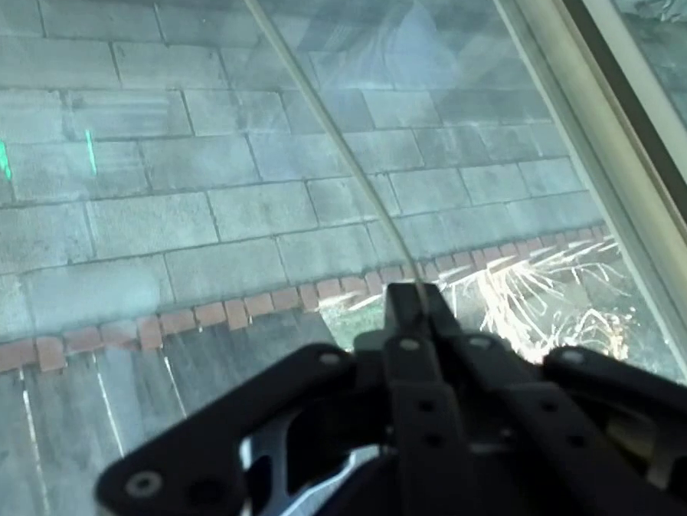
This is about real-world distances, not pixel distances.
Pixel 217,402 from pixel 383,370, distance?

~0.037 m

Pixel 443,405 from pixel 338,352, distance?

~0.031 m

Pixel 204,474 from pixel 122,490, distance?

~0.012 m

